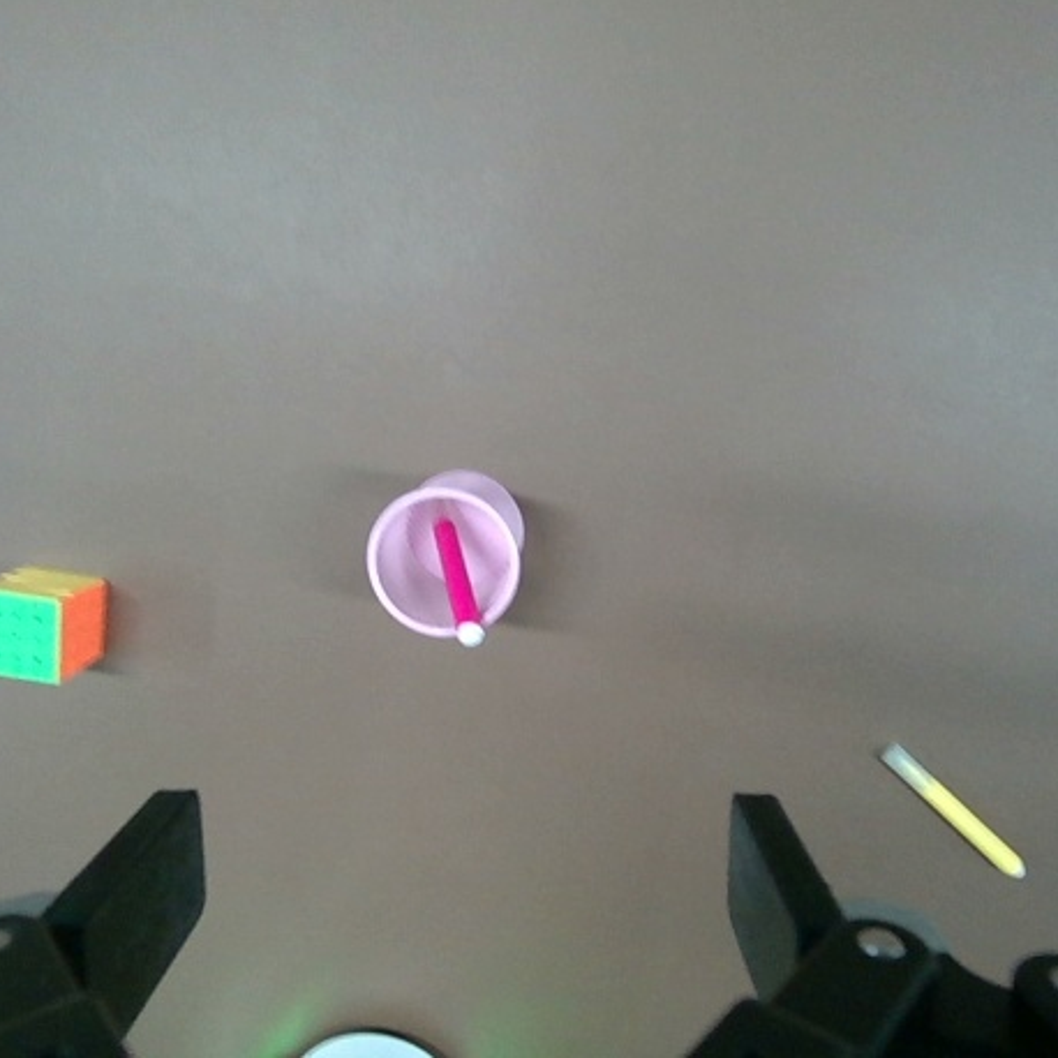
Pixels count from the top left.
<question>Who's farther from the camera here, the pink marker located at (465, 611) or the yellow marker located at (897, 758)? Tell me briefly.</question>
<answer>The more distant is the yellow marker.</answer>
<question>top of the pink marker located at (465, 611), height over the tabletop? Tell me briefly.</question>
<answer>It reaches 11.0cm.</answer>
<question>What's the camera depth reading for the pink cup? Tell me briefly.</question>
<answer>59.1cm or so.</answer>
